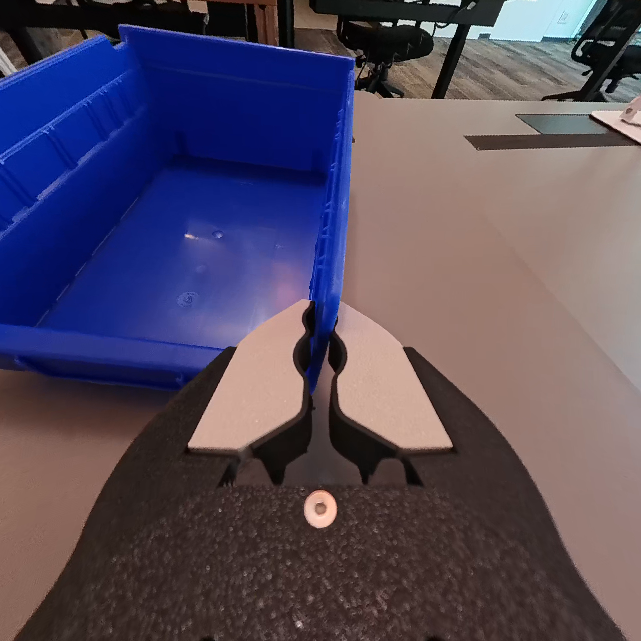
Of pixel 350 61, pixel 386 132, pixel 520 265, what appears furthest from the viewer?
pixel 386 132

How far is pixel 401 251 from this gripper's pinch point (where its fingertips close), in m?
0.157

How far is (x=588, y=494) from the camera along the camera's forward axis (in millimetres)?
160

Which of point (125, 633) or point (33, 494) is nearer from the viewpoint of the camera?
point (125, 633)

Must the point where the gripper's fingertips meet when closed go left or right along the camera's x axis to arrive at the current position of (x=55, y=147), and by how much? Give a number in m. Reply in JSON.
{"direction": "left", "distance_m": 0.183}

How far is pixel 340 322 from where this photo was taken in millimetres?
109

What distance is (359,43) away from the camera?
5.730 ft

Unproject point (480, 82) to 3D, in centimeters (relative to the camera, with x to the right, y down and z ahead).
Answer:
(165.9, -246.8, 278.6)

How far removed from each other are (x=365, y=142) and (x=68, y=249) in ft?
1.224

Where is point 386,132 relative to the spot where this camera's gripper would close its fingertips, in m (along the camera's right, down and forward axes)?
(0.102, -0.281, 0.271)

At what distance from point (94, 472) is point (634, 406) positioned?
0.354 m

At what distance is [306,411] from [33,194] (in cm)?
23.7

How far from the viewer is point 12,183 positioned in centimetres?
16.3

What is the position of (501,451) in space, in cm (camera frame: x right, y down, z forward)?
(4.3, 3.1, 6.3)

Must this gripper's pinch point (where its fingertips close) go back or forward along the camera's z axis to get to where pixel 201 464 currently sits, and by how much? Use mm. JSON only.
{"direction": "back", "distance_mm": 84}

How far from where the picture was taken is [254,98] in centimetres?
27.1

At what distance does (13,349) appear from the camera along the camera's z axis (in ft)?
0.397

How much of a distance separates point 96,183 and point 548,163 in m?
0.585

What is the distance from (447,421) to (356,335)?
4.2 centimetres

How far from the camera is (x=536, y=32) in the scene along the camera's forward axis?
12.795ft

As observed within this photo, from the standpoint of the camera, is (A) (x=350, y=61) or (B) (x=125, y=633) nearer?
(B) (x=125, y=633)

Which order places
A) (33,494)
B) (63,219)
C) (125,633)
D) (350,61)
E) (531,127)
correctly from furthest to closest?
(531,127), (350,61), (63,219), (33,494), (125,633)

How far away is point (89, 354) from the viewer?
0.123 m

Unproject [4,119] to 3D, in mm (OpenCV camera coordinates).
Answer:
(-187, -119, 159)

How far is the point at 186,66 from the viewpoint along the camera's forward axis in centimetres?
25.5

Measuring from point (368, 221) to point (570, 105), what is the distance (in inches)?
26.65

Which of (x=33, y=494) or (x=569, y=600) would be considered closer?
(x=569, y=600)
